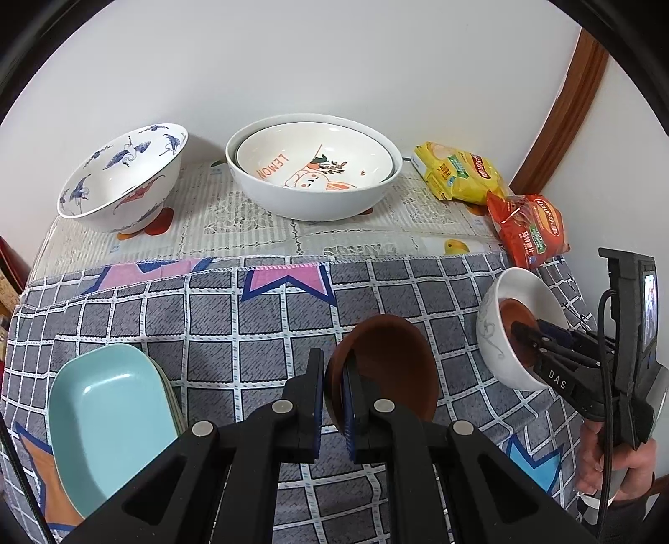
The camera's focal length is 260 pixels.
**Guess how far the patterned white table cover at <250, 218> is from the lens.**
27.0 centimeters

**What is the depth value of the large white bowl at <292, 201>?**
21.4 centimeters

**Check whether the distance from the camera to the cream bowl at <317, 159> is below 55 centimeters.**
yes

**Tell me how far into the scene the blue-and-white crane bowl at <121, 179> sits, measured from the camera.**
24.5 centimeters

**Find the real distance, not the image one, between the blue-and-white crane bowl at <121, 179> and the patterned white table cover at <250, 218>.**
21.8 centimeters

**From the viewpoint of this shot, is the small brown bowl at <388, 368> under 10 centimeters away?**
no

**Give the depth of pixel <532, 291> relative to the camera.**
21.6 centimeters

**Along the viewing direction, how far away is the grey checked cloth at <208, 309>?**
19.8 centimeters

